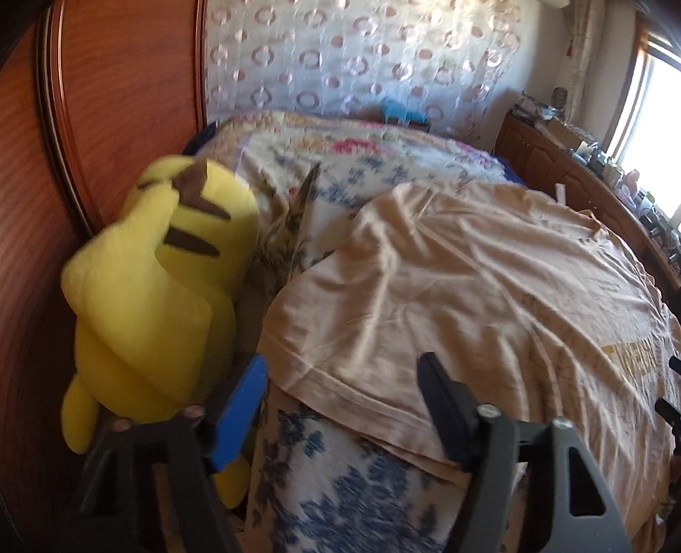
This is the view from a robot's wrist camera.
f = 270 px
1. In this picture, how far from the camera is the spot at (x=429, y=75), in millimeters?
It's 1483 mm away.
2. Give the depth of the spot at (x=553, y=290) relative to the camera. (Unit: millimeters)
Close to 191 mm.
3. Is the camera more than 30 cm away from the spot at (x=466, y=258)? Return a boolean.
false
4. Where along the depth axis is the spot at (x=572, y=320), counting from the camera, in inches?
About 6.8 in from the camera.
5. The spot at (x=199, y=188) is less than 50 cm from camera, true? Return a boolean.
true
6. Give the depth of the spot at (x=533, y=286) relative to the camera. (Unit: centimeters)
Approximately 18.7 cm.
